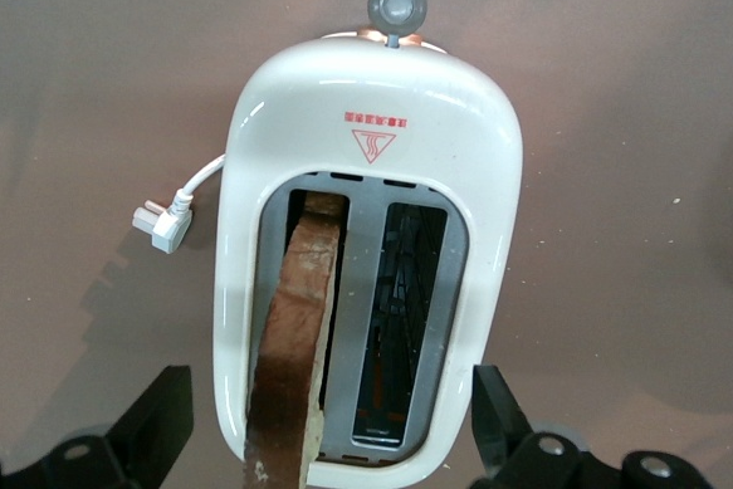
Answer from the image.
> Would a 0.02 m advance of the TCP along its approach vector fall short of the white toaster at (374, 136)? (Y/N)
Y
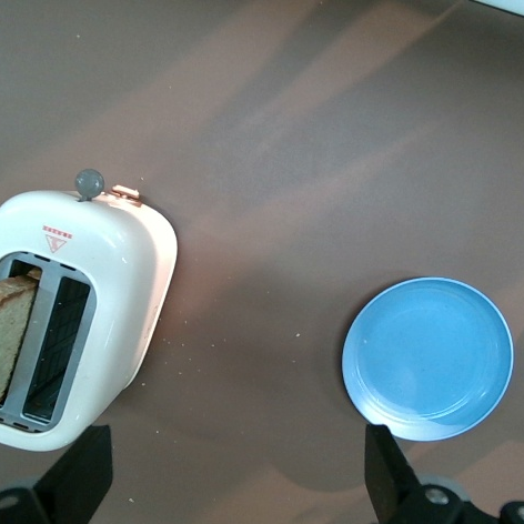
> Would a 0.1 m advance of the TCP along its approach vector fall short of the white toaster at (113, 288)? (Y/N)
Y
